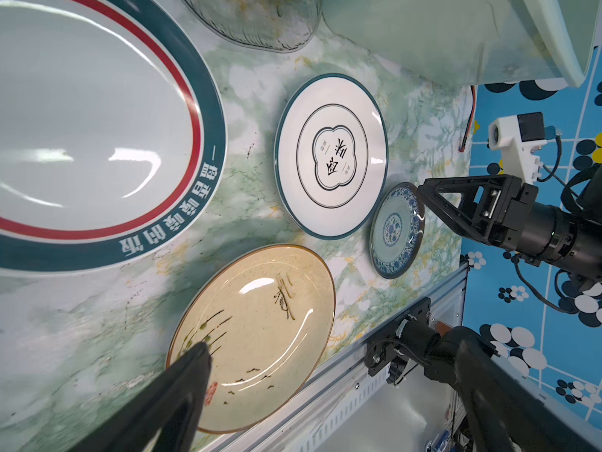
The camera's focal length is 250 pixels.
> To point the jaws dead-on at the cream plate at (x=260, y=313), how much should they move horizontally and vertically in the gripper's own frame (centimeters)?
To line the gripper up with the cream plate at (x=260, y=313) in its own frame, it should move 7.5 centimeters left and 13.0 centimeters down.
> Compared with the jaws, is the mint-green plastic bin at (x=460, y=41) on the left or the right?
Right, judging by the image.
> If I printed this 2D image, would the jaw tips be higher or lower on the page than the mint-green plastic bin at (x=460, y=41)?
In the 2D image, the jaw tips appear lower than the mint-green plastic bin at (x=460, y=41).
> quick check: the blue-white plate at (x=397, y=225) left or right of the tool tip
Right, as far as I can tell.
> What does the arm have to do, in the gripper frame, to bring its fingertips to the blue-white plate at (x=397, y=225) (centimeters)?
The fingertips will meet the blue-white plate at (x=397, y=225) after a gripper-frame move of 12.3 centimeters right, 13.0 centimeters down and 32.5 centimeters forward.
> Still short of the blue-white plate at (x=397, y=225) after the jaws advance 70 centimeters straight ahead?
no
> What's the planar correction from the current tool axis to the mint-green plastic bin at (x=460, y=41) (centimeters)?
It's 14.1 centimeters right and 11.9 centimeters up in the gripper's frame.
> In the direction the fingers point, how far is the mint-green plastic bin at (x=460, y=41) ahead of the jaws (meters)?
0.255 meters.
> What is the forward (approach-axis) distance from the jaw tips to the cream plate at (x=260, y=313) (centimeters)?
That'd be 13.9 centimeters.
